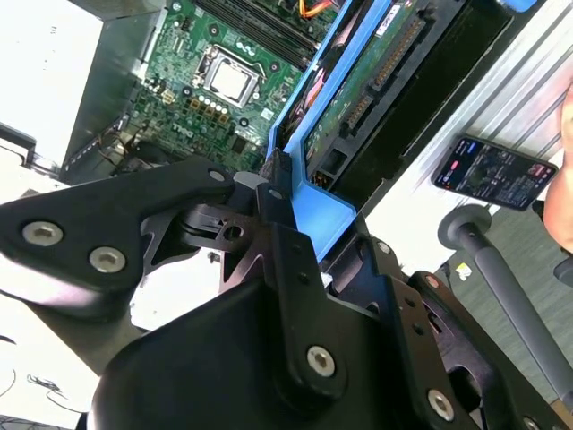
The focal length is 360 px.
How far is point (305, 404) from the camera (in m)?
0.060
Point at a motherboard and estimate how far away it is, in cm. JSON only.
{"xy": [219, 80], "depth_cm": 40.1}
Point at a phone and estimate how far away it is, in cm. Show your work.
Position in the image: (484, 170)
Endpoints: (485, 201), (504, 146)
Span in pixels = √((504 - 485)² + (201 - 146)²) = 58 px
Actual span ≈ 8.1 cm
Depth = focal length × actual span / span in pixels = 360 × 8.1 / 58 = 50.3 cm
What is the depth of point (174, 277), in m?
0.586
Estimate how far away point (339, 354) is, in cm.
6.9
